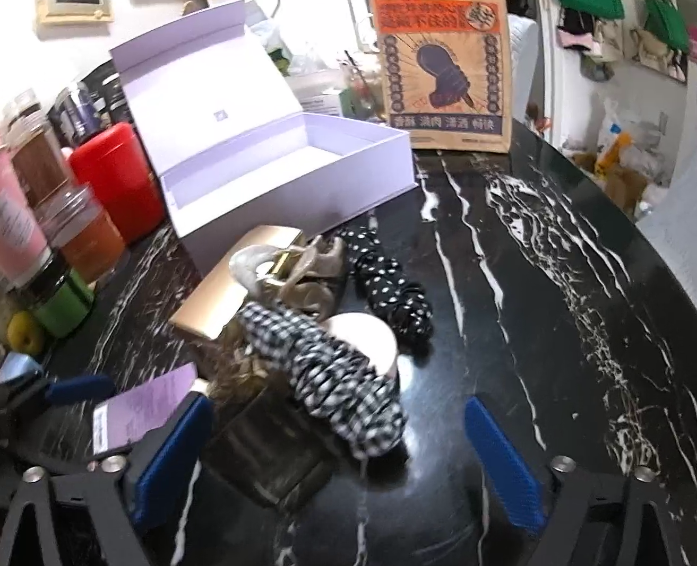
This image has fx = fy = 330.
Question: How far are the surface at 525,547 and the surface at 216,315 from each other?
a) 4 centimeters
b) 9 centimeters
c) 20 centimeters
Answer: c)

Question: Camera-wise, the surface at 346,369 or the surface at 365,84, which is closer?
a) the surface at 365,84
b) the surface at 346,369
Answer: b)

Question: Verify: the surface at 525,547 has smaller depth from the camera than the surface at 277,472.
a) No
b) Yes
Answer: b)

